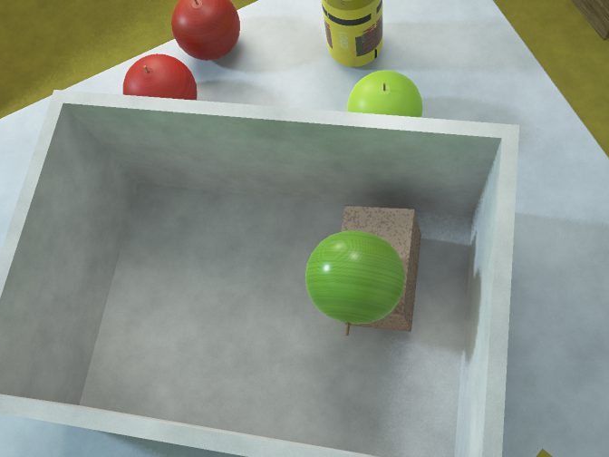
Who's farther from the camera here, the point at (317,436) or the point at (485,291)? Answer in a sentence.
In terms of distance to the camera, between the point at (317,436) and the point at (485,291) the larger belongs to the point at (317,436).
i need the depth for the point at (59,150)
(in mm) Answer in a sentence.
The range from the camera to the point at (59,150) is 518 millimetres.
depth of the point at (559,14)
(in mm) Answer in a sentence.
The depth of the point at (559,14) is 1723 millimetres.
